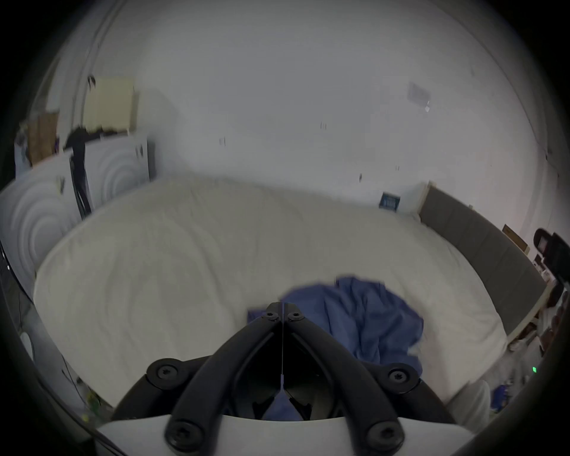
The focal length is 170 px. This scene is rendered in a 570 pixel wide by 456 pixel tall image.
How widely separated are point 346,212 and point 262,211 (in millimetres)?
470

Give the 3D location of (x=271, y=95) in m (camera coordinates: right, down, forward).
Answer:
(-0.087, -0.843, 0.847)

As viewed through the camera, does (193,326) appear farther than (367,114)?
No

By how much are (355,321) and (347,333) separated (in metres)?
0.040

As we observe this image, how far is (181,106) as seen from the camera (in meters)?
0.860

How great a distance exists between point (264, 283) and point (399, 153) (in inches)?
49.31

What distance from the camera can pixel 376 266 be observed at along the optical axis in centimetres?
51.2

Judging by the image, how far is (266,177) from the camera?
3.679 feet

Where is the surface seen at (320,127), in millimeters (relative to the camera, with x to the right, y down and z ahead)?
(221, -644, 940)

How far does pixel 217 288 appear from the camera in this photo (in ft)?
1.135

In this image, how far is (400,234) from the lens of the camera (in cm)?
77.0

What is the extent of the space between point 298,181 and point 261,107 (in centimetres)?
56.1

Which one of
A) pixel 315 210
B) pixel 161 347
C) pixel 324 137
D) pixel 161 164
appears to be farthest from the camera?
pixel 161 164

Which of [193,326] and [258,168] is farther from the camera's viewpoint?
[258,168]

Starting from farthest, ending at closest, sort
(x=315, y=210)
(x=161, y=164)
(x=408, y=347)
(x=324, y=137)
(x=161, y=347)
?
(x=161, y=164), (x=324, y=137), (x=315, y=210), (x=408, y=347), (x=161, y=347)

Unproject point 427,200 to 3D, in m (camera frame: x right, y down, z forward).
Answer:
(1.092, -0.221, 0.991)

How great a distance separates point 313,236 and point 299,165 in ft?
2.116

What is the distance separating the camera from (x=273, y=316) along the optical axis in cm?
8.8

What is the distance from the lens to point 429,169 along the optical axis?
0.985m

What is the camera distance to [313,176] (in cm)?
110.3

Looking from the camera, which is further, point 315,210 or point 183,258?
point 315,210

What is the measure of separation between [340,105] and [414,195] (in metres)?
0.907

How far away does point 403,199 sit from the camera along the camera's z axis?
1134 millimetres
